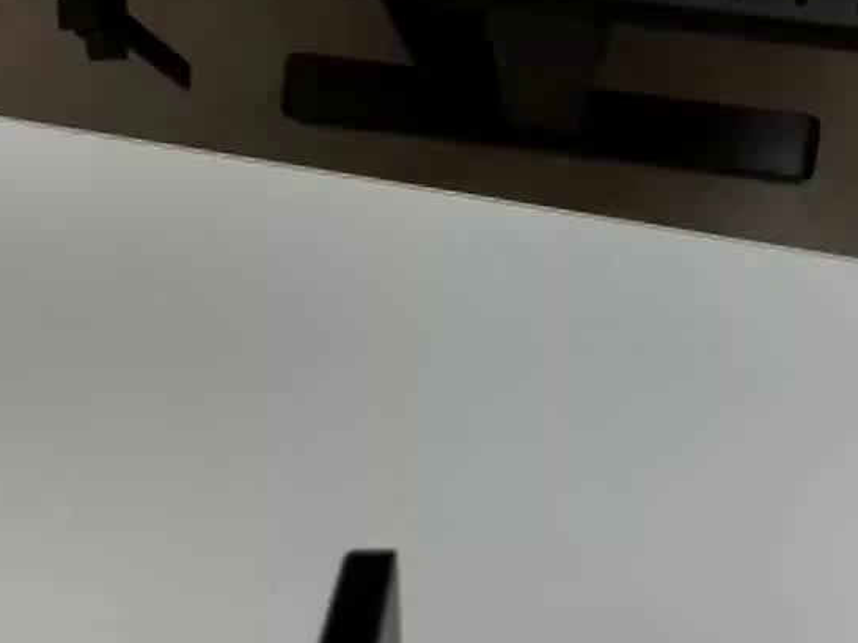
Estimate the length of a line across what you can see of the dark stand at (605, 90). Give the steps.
Actual span ≈ 60.4 cm
Edges: (300, 53), (808, 115)
Span in pixels = √((808 - 300)² + (115 - 53)²) = 512 px
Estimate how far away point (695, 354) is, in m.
0.61
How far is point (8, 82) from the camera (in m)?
1.47
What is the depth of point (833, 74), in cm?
140.7
